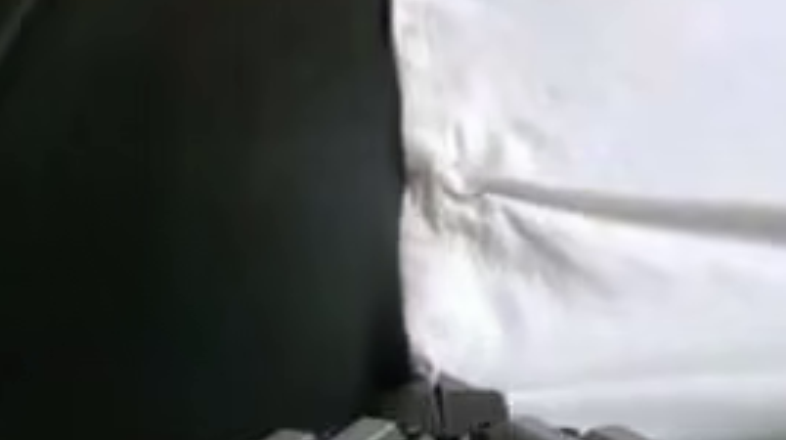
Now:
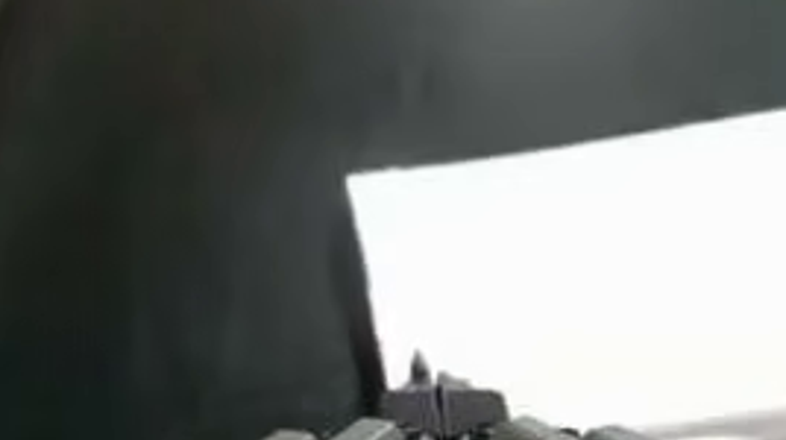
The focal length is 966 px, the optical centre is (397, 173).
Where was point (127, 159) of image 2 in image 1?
[184, 31]
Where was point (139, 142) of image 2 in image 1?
[196, 20]
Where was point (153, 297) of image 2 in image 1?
[193, 128]
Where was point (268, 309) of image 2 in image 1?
[289, 143]
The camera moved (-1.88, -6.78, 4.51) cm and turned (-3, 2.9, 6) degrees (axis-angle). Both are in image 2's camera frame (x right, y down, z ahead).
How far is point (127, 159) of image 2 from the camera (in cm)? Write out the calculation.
Same point in image 1: (184, 31)
Lens distortion: small
With the camera's turn undone = (184, 31) rotated by (3, -2.9, -6) degrees = (113, 3)
Disparity in y = 3 - 159 = -156 px
Pixels from centre = 3 - 173 = -170 px
Depth = (focal length · move down - pixels from centre · move ahead) / disparity = (966 · (-6.78) - (-170) · 4.51) / (-156) = (-6549.48 - (-766.7)) / (-156) = -5782.78 / (-156) = 37.1 cm
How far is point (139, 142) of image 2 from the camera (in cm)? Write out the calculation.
Same point in image 1: (196, 20)
Lens distortion: small
With the camera's turn undone = (196, 20) rotated by (3, -2.9, -6) degrees = (124, -9)
Disparity in y = -9 - 142 = -151 px
Pixels from centre = -9 - 173 = -182 px
Depth = (focal length · move down - pixels from centre · move ahead) / disparity = (966 · (-6.78) - (-182) · 4.51) / (-151) = (-6549.48 - (-820.82)) / (-151) = -5728.66 / (-151) = 37.9 cm
